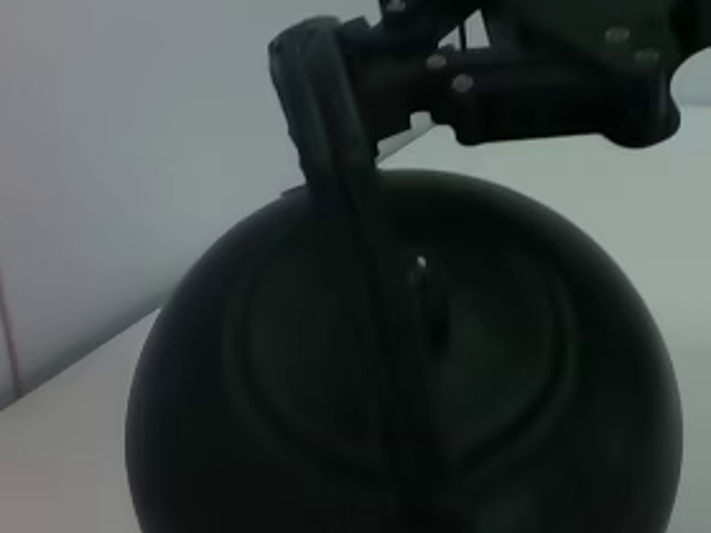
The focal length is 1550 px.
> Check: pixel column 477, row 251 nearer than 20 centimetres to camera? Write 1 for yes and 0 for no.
0
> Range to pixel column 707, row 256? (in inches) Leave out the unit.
26.2
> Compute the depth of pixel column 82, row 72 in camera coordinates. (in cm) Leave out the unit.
64.4
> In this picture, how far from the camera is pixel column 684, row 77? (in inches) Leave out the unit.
35.2
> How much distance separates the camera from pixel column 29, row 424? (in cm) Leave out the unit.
59.7
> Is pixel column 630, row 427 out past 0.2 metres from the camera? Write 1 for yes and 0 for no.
1
